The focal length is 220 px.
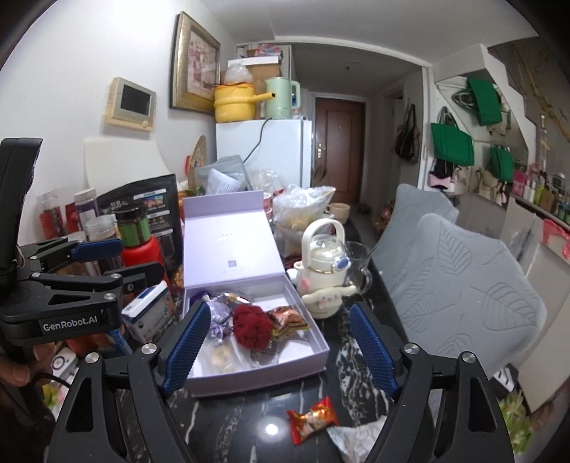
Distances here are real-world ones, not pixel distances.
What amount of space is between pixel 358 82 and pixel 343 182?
6.255 ft

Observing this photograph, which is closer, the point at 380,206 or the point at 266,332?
the point at 266,332

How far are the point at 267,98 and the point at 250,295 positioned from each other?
0.89 m

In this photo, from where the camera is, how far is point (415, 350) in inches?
2.84

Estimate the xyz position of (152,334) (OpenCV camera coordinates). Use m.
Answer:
(-0.255, 0.182, 0.356)

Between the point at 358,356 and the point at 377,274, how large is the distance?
0.30 m

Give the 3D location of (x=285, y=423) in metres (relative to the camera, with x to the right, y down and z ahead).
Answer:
(0.006, 0.254, 0.232)

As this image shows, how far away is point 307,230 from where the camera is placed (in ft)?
1.22

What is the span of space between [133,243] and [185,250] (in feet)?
0.45

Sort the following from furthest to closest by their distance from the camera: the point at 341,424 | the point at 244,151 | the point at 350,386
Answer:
the point at 244,151 → the point at 350,386 → the point at 341,424

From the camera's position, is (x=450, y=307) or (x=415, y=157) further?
(x=415, y=157)

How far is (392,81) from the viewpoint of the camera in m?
1.90

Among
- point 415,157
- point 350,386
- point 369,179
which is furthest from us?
point 369,179

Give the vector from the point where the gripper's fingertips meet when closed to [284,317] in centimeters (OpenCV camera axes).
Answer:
(0.5, 9.1, 23.5)

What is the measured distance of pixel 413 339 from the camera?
411 millimetres

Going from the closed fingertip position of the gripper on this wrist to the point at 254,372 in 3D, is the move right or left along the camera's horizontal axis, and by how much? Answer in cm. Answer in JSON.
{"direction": "left", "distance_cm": 3.7}

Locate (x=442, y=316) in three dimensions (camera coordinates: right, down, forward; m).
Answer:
(0.354, 0.160, 0.365)

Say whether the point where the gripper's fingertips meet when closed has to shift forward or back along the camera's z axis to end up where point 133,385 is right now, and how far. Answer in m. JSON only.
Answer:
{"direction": "back", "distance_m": 0.076}

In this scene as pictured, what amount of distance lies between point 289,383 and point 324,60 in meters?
2.62

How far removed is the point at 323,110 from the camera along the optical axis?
10.949ft

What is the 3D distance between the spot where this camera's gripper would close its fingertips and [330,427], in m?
0.24

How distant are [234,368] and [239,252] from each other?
26.4 cm

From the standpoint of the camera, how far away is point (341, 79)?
7.582ft

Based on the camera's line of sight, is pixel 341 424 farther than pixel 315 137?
No

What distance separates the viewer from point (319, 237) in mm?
390

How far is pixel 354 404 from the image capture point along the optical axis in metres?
0.25

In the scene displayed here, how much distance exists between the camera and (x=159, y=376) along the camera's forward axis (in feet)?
0.21
